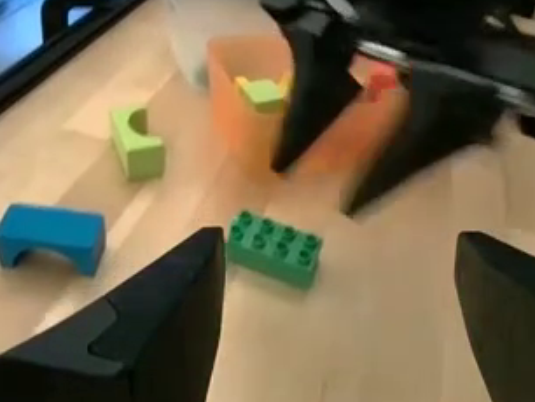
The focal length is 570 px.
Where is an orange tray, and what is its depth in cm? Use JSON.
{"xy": [252, 56], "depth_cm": 51.6}
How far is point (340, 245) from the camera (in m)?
0.419
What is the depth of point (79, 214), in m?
0.367
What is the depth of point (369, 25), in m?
0.289
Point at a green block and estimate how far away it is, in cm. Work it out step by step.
Location: (275, 249)
Edges: (264, 273), (283, 224)
Apparent size = √((283 - 264)² + (273 - 224)²) = 53 px
Physical size ≈ 3.6 cm
Depth = focal length · physical size / apparent size = 570 · 3.6 / 53 = 38.7 cm
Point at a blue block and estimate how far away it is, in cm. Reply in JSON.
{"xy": [65, 231], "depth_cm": 35.4}
